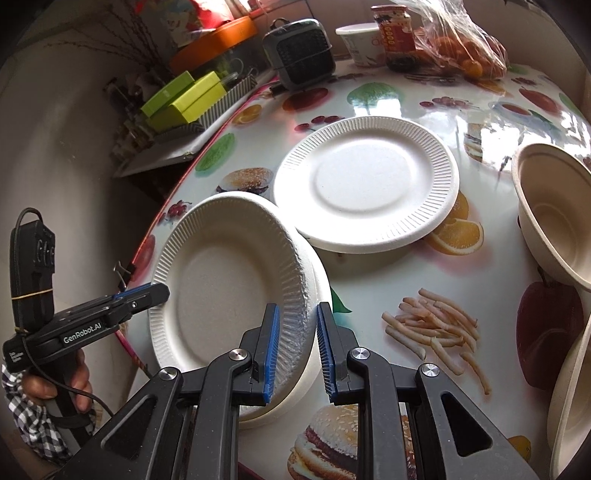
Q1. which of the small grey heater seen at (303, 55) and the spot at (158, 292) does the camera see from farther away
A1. the small grey heater seen at (303, 55)

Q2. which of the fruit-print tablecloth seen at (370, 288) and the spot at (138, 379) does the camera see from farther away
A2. the spot at (138, 379)

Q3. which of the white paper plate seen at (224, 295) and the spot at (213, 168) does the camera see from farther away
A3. the spot at (213, 168)

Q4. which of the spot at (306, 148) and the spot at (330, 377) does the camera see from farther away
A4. the spot at (306, 148)

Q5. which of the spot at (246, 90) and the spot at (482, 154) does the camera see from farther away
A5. the spot at (246, 90)

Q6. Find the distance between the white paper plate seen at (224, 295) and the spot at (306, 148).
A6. roughly 18 cm

